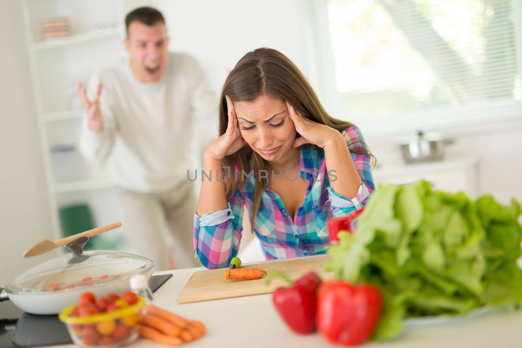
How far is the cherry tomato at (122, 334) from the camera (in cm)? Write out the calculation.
Opposite edges: (112, 333), (130, 333)
Actual size ~ 3.2 cm
Size in pixels = 130 - 112 = 18 px
Focal length ~ 460 px
Distance from the camera = focal length * actual size / size in pixels = 460 * 3.2 / 18 = 81.8 cm
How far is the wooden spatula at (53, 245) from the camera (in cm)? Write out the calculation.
Opposite edges: (22, 255), (119, 221)
Actual size ~ 24.9 cm
Size in pixels = sqrt((119 - 22)**2 + (255 - 221)**2) = 103 px
Distance from the camera = focal length * actual size / size in pixels = 460 * 24.9 / 103 = 111.2 cm
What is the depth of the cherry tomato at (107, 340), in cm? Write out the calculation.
Opposite edges: (98, 341), (114, 340)
Actual size ~ 2.9 cm
Size in pixels = sqrt((114 - 98)**2 + (341 - 340)**2) = 16 px
Distance from the camera = focal length * actual size / size in pixels = 460 * 2.9 / 16 = 83.4 cm
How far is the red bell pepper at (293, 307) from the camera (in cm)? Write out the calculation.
Opposite edges: (308, 272), (308, 334)
Actual size ~ 10.4 cm
Size in pixels = 334 - 272 = 62 px
Distance from the camera = focal length * actual size / size in pixels = 460 * 10.4 / 62 = 77.2 cm
